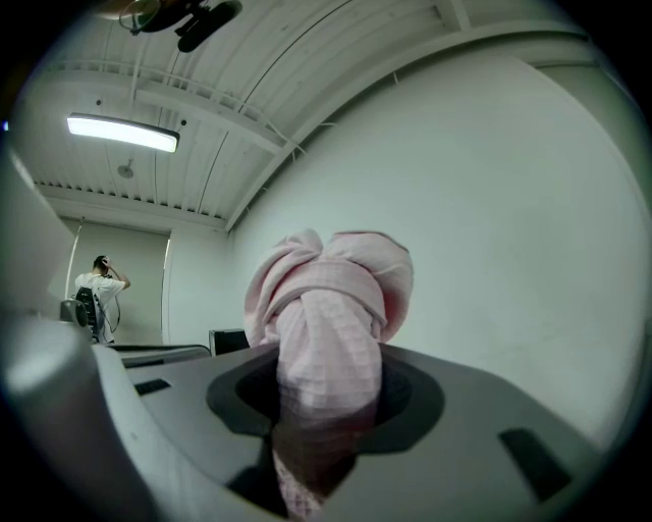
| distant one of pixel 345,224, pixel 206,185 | pixel 206,185 |
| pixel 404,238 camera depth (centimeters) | 66.3 |
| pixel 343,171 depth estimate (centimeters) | 99.2 |
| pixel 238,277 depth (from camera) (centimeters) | 204.0 |
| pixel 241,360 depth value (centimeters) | 6.6 |
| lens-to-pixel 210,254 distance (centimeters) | 222.2 |
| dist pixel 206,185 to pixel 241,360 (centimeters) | 257.0 |
